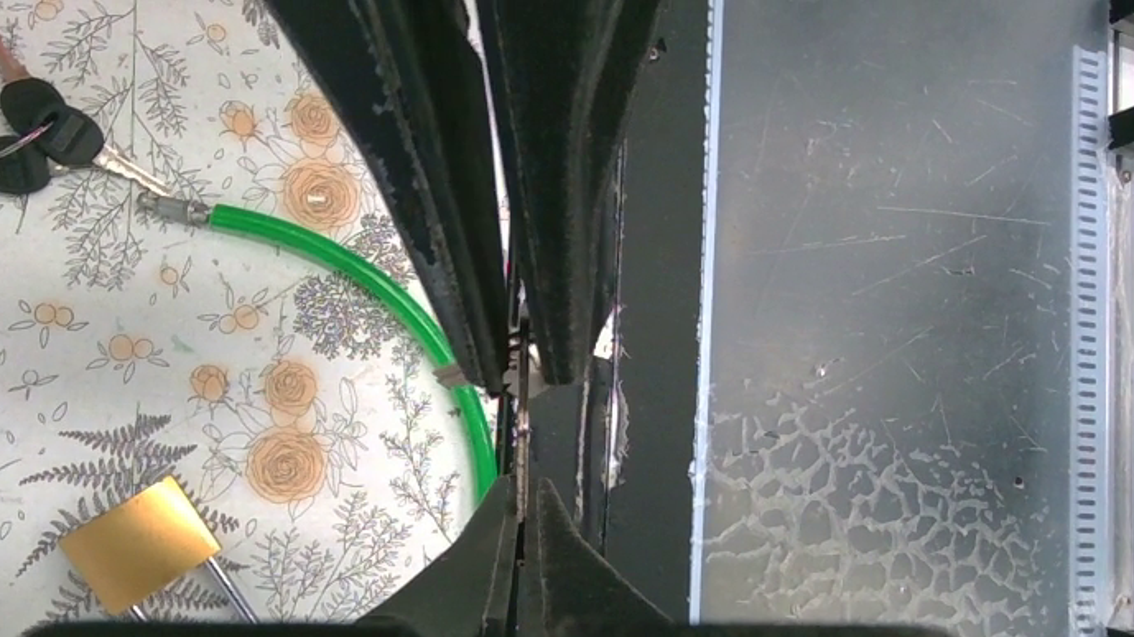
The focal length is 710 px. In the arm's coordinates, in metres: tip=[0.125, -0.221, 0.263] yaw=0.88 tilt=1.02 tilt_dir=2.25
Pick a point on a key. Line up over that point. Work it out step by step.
Key: at (28, 96)
Spot straight below the gripper: (383, 484)
Error right in the picture ≈ -0.176 m
Error up in the picture ≈ 0.184 m
Picture right, in the arm's axes = (cos(yaw), sin(yaw)) = (cos(0.88), sin(0.88)) = (0.637, 0.771)
Picture up, in the arm's axes = (-sin(yaw), cos(yaw)) = (-0.771, 0.637)
Move = error right · picture right + error up · picture up = -0.176 · (0.637, 0.771) + 0.184 · (-0.771, 0.637) = (-0.254, -0.018) m
Goal = tip + move = (0.125, -0.221) + (-0.254, -0.018) = (-0.129, -0.239) m
Length of the move = √((-0.254)² + (-0.018)²) = 0.255 m
Lined up before moving (within 0.02 m)? 0.255 ≥ 0.02, so no
